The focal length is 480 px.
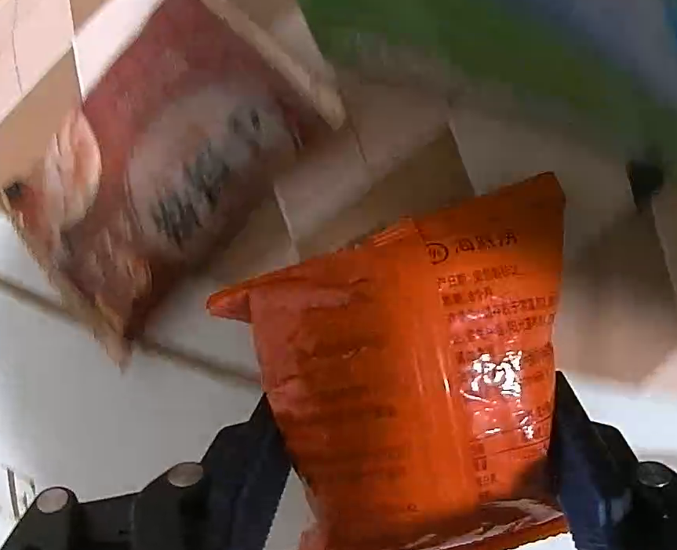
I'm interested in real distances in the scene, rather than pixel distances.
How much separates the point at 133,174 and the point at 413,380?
8.8 centimetres

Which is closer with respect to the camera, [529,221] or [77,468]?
[529,221]

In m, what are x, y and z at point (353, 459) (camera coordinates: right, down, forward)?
(0.002, 0.035, 0.088)

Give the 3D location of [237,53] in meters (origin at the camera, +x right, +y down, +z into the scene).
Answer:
(-0.027, -0.055, 0.113)

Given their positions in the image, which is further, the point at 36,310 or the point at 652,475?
the point at 36,310

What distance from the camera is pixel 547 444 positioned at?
0.086 m

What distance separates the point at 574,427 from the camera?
0.085 metres

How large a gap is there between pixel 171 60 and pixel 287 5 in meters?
0.034

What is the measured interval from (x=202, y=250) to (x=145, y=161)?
29 mm

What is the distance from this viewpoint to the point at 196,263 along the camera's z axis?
0.396ft

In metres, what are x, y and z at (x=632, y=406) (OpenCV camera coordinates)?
(0.079, 0.038, 0.112)

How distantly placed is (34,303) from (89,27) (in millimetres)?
83

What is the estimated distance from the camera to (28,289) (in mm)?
128

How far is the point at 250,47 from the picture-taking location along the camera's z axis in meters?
0.112

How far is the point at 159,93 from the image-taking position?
11.6 centimetres

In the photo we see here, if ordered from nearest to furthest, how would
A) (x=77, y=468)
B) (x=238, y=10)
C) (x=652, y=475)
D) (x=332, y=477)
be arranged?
(x=652, y=475)
(x=332, y=477)
(x=238, y=10)
(x=77, y=468)

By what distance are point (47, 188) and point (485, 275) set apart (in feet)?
0.399

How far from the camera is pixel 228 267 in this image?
12.0 cm

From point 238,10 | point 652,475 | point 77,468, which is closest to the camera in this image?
point 652,475

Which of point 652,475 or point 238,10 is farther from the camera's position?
point 238,10

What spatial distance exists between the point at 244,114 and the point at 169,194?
0.091 ft

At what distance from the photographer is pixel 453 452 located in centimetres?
8.5

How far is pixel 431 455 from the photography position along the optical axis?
0.280 feet
